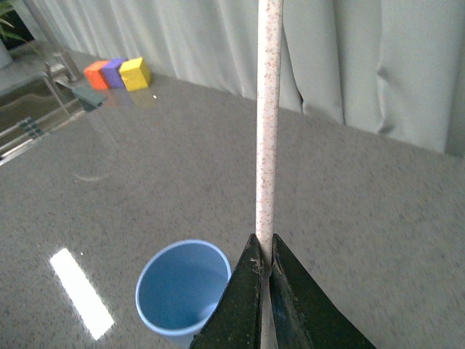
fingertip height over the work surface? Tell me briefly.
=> The drop is 220 millimetres.
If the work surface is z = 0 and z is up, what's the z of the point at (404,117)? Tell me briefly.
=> Its height is 34 millimetres.
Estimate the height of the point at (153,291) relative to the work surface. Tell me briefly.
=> It's 95 millimetres up.
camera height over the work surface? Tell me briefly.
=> The camera is at 304 millimetres.
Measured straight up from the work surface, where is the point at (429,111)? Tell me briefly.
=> Its height is 50 millimetres.
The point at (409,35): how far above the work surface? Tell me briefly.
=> Its height is 151 millimetres.
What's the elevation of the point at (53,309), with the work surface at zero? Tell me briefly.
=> Its height is 0 millimetres.
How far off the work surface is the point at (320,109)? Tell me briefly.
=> It's 20 millimetres up.
